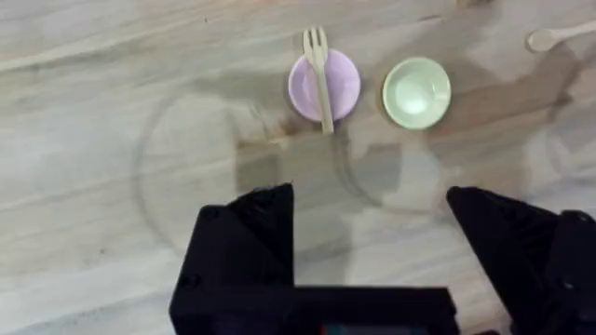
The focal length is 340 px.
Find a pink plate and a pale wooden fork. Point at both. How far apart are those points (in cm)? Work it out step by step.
Pink plate: pixel (342, 74), depth ~ 37.4 cm
Pale wooden fork: pixel (313, 38), depth ~ 35.8 cm
Difference across the image ~ 4.7 cm
Depth difference = 37.4 - 35.8 = 1.6 cm
Straight-line distance = sqrt(difference across the image**2 + depth difference**2) = sqrt(4.7**2 + 1.6**2) = 5.0 cm
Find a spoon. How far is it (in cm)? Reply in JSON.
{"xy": [545, 38], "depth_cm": 39.7}
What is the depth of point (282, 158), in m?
0.388
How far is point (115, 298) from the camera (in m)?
0.390
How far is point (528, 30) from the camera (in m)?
0.395
